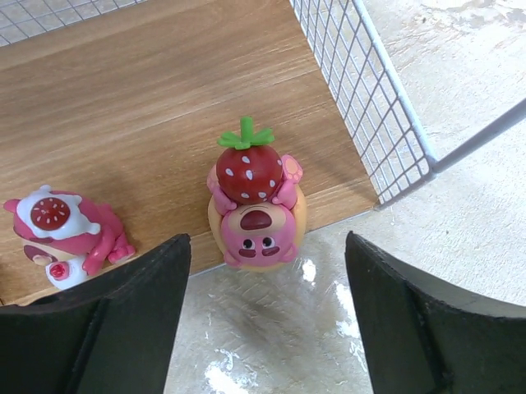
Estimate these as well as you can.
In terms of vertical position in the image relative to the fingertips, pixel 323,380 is further down.
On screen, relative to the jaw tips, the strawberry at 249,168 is higher.
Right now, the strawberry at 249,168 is 4 cm from the gripper tips.
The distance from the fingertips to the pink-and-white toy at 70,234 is 8 cm.
